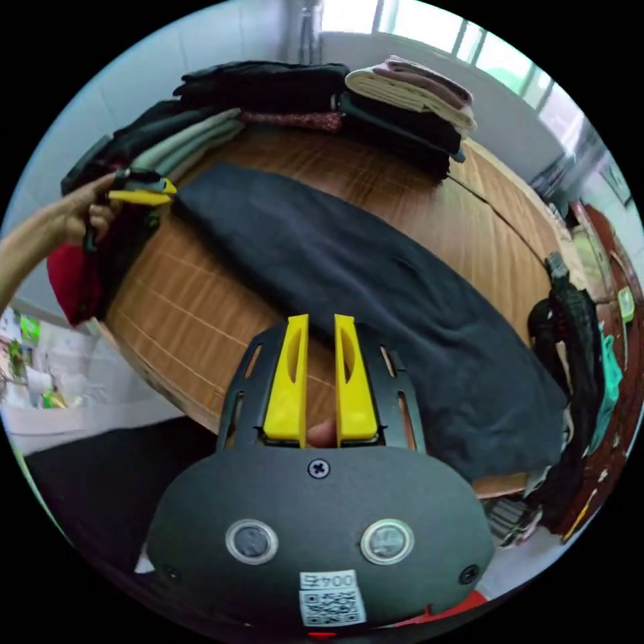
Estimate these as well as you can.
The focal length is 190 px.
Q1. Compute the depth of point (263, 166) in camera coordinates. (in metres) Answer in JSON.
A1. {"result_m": 0.33}

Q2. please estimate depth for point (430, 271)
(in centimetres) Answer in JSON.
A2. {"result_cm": 27}

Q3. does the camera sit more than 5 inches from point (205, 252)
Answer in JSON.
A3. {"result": true}

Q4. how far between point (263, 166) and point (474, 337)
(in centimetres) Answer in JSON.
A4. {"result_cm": 56}

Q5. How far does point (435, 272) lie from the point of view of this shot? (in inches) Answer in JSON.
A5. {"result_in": 11}

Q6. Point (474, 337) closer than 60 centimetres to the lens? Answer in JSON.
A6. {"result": true}

